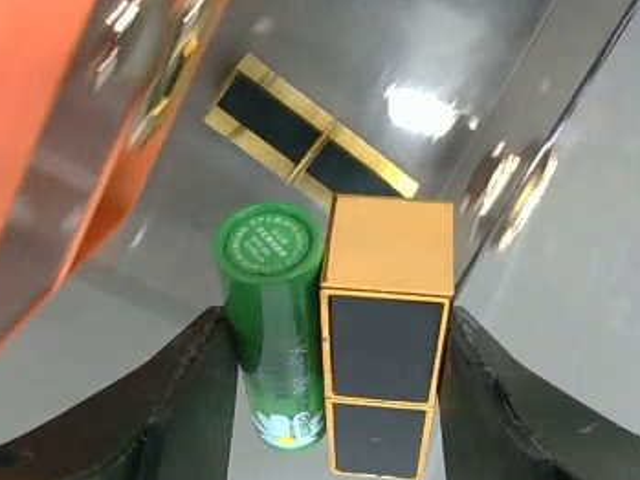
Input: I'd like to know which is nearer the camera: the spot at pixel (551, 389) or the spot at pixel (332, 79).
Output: It's the spot at pixel (551, 389).
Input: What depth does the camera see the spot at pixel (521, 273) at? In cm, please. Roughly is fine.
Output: It's roughly 28 cm from the lens.
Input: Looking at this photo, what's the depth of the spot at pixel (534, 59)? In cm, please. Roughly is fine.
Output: It's about 25 cm away.
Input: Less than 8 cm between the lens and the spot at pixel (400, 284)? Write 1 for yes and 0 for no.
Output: 0
